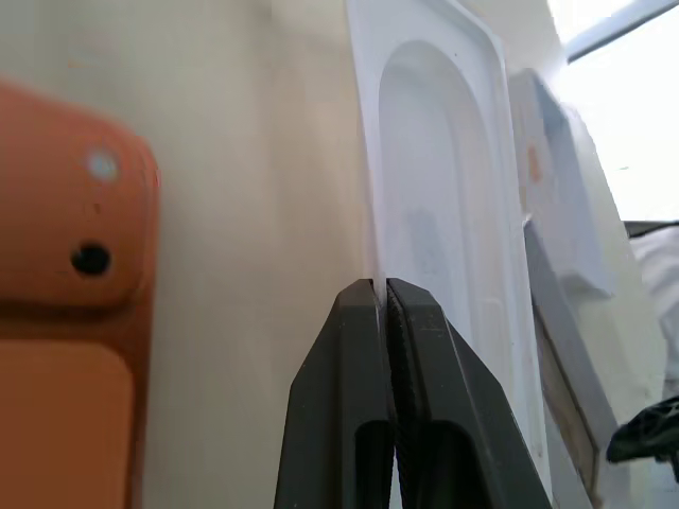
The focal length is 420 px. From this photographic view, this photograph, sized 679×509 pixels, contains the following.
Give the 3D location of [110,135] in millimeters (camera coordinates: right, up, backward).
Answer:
(-52, 27, -93)

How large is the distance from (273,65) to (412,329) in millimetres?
130

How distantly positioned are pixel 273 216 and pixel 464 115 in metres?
0.09

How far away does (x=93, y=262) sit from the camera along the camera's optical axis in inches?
3.32

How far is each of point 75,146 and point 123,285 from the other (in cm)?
3.1

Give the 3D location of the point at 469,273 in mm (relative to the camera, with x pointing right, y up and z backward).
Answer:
(49, -6, -160)

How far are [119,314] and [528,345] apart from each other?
0.15 meters

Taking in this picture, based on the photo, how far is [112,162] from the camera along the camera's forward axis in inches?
3.60

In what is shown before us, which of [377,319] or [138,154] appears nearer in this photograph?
[377,319]

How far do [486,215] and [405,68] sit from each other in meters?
0.07

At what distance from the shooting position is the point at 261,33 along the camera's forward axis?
0.16 metres

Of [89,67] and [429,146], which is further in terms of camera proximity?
[429,146]

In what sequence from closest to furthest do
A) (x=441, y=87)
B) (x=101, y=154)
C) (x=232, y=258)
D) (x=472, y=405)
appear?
(x=472, y=405), (x=101, y=154), (x=232, y=258), (x=441, y=87)

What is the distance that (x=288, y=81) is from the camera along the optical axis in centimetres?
16.4

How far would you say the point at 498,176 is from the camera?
17.1 cm

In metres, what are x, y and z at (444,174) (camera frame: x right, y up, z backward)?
(0.039, 0.031, -0.158)

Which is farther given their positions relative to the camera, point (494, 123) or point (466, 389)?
point (494, 123)

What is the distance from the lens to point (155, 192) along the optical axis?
3.84 inches

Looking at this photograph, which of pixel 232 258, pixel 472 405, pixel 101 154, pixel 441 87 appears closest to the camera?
pixel 472 405

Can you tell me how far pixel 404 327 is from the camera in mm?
73

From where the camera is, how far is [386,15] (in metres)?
0.13

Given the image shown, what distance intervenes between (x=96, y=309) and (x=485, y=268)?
132mm

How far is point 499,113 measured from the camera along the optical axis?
175 mm
